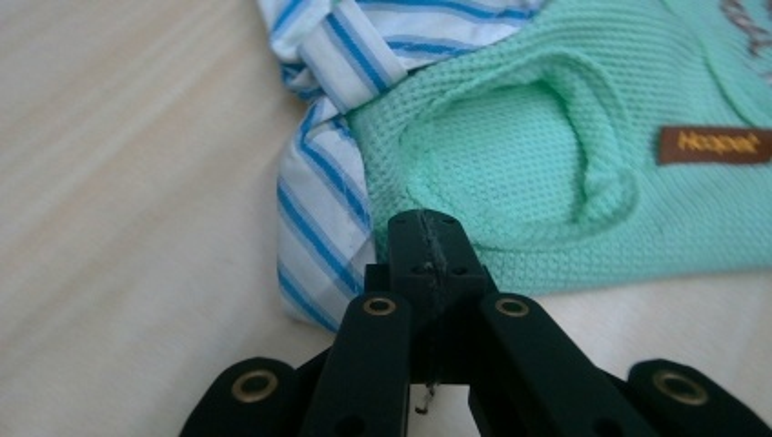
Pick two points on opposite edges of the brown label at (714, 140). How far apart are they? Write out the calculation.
Actual size ~ 1.1 cm
Opposite edges: (714, 128), (714, 161)
Apparent size = 161 - 128 = 33 px
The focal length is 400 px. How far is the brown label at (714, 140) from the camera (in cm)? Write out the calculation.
Distance = focal length * actual size / apparent size = 400 * 1.1 / 33 = 13.3 cm
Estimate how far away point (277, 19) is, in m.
0.128
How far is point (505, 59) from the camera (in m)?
0.120
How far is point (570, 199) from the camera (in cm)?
11.6
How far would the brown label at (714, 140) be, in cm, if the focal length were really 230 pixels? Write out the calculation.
Distance = focal length * actual size / apparent size = 230 * 1.1 / 33 = 7.7 cm
